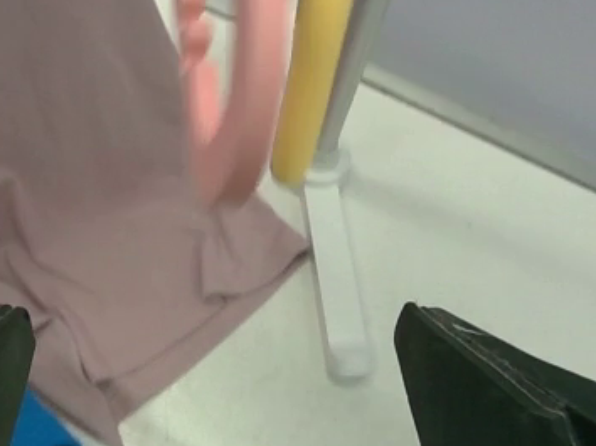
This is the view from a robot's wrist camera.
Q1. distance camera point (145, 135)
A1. Approximately 50.1 cm.

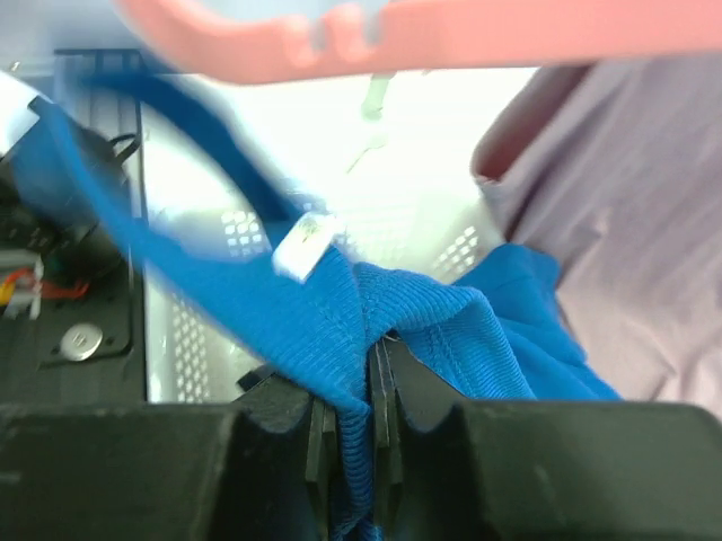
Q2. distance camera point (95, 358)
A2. Approximately 35.8 cm.

